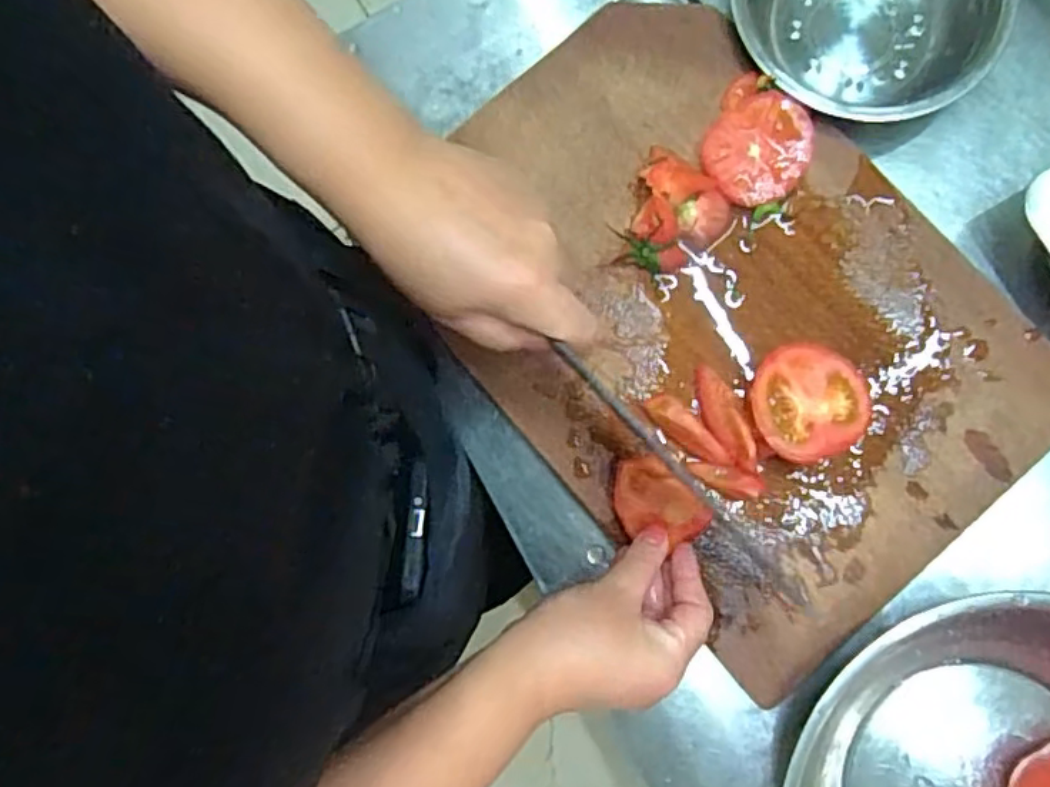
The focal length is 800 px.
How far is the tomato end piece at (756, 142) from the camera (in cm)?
50.5
